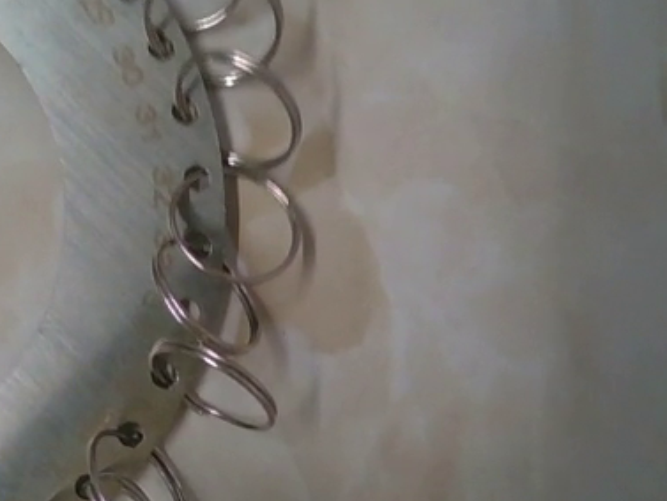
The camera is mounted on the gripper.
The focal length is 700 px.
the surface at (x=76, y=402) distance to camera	11.4 centimetres.
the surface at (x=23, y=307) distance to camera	11.4 centimetres.
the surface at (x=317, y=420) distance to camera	12.4 centimetres.
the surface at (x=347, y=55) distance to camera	12.9 centimetres.
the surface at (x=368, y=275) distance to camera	12.7 centimetres.
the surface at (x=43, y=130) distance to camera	11.6 centimetres.
